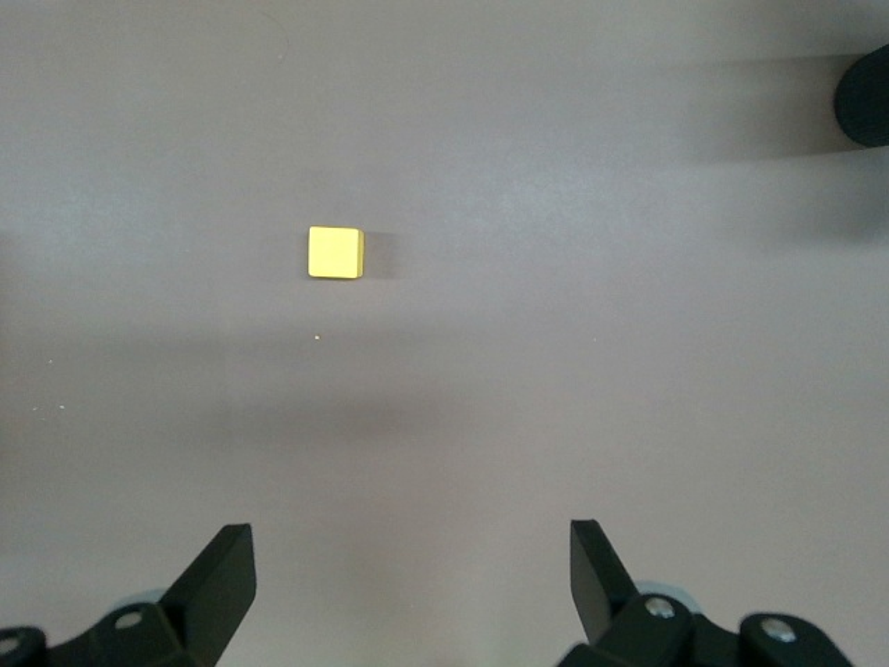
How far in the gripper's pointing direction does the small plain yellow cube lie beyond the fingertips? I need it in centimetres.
39.4cm.
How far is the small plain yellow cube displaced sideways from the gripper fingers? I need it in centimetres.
9.9cm left.
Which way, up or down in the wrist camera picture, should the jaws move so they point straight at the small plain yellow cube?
Up.
